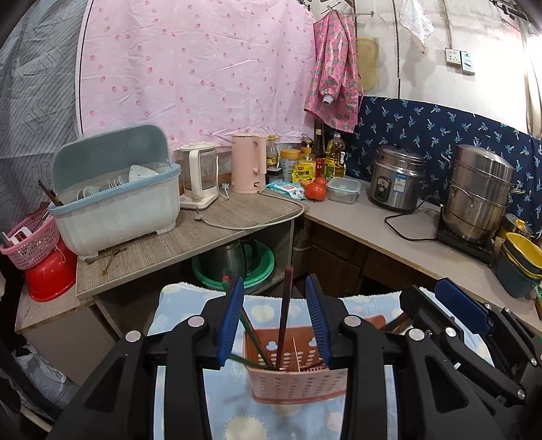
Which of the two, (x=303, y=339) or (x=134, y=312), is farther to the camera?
(x=134, y=312)

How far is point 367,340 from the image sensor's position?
63 mm

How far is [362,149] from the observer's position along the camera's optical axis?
1162 millimetres

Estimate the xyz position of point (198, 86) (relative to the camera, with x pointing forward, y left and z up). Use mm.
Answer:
(698, 282, 518)

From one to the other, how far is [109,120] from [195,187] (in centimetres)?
41.4

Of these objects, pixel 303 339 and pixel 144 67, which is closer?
pixel 303 339

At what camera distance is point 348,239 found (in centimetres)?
83.5

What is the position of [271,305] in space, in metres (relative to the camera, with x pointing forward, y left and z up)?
(0.434, -0.002, -0.179)

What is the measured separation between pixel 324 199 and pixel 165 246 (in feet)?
2.208

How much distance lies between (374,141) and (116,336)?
4.820 feet

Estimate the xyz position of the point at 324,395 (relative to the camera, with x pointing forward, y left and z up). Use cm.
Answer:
(24.7, -8.2, -27.1)

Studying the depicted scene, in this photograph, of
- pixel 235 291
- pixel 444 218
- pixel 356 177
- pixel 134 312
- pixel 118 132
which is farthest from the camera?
pixel 356 177

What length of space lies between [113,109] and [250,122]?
0.616 meters

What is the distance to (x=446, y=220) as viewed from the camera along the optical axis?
622mm

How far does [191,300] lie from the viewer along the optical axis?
427 mm

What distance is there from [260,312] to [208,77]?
0.839m

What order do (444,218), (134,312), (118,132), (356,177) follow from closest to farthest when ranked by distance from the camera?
(118,132)
(444,218)
(134,312)
(356,177)

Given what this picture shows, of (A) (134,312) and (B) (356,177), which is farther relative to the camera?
(B) (356,177)

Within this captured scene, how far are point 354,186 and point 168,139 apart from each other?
78.9 centimetres

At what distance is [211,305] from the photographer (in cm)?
9.2

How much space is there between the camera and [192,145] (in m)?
0.720

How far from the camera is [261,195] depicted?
883mm

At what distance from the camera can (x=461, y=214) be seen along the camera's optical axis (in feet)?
1.765
